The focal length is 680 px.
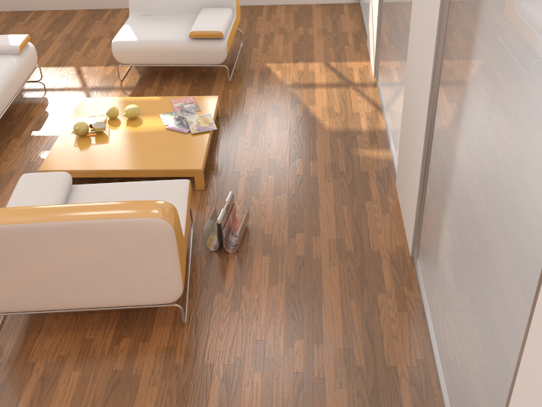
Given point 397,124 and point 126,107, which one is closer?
point 397,124

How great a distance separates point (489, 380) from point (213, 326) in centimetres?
142

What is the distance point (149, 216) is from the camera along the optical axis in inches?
109

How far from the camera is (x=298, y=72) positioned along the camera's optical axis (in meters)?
5.52

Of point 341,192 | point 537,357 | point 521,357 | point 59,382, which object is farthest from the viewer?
point 341,192

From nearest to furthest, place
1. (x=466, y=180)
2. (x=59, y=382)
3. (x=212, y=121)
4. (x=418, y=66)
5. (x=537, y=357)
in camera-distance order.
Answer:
(x=537, y=357), (x=466, y=180), (x=59, y=382), (x=418, y=66), (x=212, y=121)

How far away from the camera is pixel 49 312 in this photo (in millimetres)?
3040

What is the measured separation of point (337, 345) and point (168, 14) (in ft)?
11.9

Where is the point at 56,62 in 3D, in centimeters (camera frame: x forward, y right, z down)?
(587, -187, -123)

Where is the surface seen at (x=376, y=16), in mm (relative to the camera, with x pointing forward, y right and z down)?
(5202, 801, -1426)

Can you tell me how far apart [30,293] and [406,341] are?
169cm

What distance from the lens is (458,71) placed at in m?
2.53

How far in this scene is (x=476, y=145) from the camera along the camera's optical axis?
2276mm

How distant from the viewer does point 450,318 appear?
8.71ft

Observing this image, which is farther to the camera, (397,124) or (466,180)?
(397,124)

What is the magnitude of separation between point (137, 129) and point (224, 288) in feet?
5.13

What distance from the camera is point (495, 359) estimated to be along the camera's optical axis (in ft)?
6.68

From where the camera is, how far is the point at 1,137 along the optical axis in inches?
187

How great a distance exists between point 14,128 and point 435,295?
334cm

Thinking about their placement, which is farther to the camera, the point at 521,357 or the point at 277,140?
the point at 277,140

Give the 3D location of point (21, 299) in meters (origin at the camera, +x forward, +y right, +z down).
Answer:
(2.98, -1.11, 0.43)

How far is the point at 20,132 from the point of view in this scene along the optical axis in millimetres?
4817

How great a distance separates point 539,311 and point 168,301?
5.93 ft
